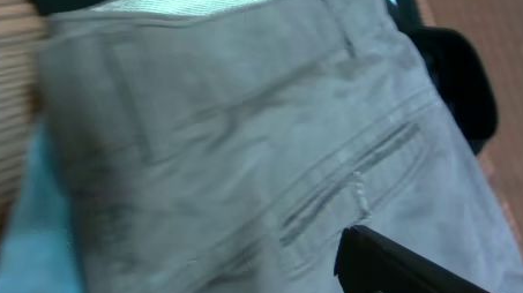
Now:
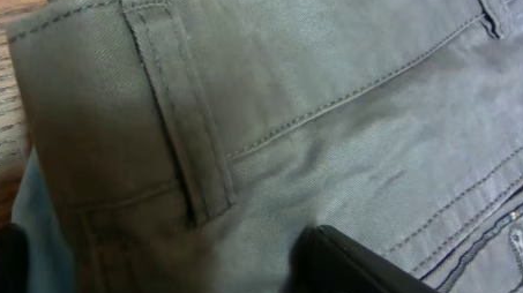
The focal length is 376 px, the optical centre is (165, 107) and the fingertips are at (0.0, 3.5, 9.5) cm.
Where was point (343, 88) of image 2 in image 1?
[247, 88]
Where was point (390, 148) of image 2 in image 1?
[278, 126]
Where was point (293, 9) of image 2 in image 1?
[214, 37]
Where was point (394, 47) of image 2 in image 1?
[282, 62]
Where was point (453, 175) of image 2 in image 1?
[319, 146]
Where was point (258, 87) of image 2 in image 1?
[190, 86]
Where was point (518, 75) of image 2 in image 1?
[363, 82]
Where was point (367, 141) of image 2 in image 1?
[263, 121]
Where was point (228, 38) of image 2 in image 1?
[170, 55]
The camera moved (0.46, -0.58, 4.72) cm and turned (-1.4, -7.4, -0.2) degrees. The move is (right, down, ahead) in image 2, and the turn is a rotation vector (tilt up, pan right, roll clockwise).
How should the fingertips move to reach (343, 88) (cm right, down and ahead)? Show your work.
Match in image 1: (247, 88)
Lens distortion: small
Corrected for the turn = (247, 88) rotated by (1.4, 7.4, 0.2) degrees = (300, 78)
Disparity in x = 300 - 343 = -43 px
Pixels from centre = 300 - 165 = 135 px
Depth = (focal length * move right - pixels from centre * move ahead) / disparity = (376 * 0.46 - 135 * 4.72) / (-43) = (172.96 - 637.2) / (-43) = -464.24 / (-43) = 10.8 cm
Right of the camera = (x - centre x) * depth / focal length = (343 - 165) * 10.8 / 376 = 5.1 cm
Down from the camera = (y - centre y) * depth / focal length = (88 - 107) * 10.8 / 376 = -0.5 cm
Offset = (right, down, depth) - fingertips = (5.1, -0.5, 10.8) - (0.0, 3.5, 9.5) = (5.1, -4.0, 1.3) cm
Is that point where the fingertips would close? no
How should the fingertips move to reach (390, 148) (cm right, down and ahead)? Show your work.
Match in image 1: (278, 126)
Lens distortion: small
Corrected for the turn = (278, 126) rotated by (1.4, 7.4, 0.2) degrees = (333, 118)
Disparity in x = 333 - 390 = -57 px
Pixels from centre = 333 - 165 = 168 px
Depth = (focal length * move right - pixels from centre * move ahead) / disparity = (376 * 0.46 - 168 * 4.72) / (-57) = (172.96 - 792.96) / (-57) = -620 / (-57) = 10.9 cm
Right of the camera = (x - centre x) * depth / focal length = (390 - 165) * 10.9 / 376 = 6.5 cm
Down from the camera = (y - centre y) * depth / focal length = (148 - 107) * 10.9 / 376 = 1.2 cm
Offset = (right, down, depth) - fingertips = (6.5, 1.2, 10.9) - (0.0, 3.5, 9.5) = (6.5, -2.3, 1.4) cm
Is that point where the fingertips would close? no
